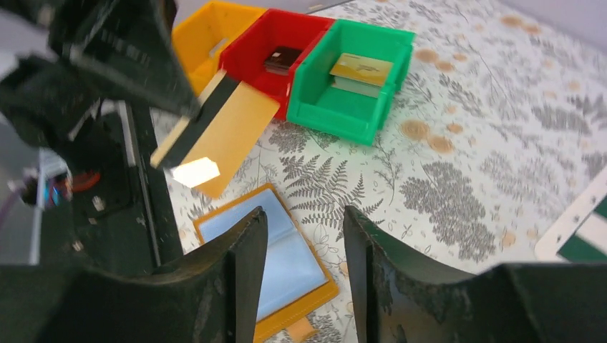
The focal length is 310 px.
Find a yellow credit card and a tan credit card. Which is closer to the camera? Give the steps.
Yellow credit card: pixel (359, 68), depth ≈ 46.7 cm
Tan credit card: pixel (203, 150), depth ≈ 21.1 cm
Depths: 21.1 < 46.7
Closer: tan credit card
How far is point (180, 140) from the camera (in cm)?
21.1
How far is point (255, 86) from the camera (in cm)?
50.3
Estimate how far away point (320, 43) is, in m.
0.43
